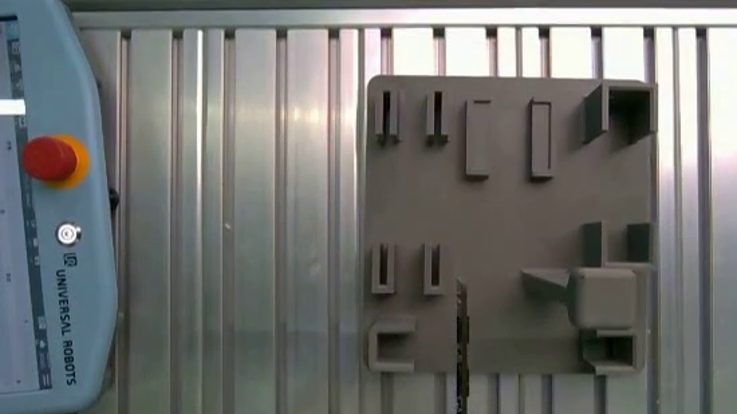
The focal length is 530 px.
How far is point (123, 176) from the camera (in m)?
0.393
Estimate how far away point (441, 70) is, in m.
0.399
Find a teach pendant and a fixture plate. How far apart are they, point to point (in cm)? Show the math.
Teach pendant: pixel (42, 204), depth ≈ 35.9 cm
Fixture plate: pixel (509, 217), depth ≈ 38.9 cm
Offset across the image ≈ 32.4 cm
Depth offset = 38.9 - 35.9 = 3.0 cm
Total distance = √(offset across the image² + depth offset²) = √(32.4² + 3.0²) = 32.5 cm
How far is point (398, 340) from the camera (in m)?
0.373
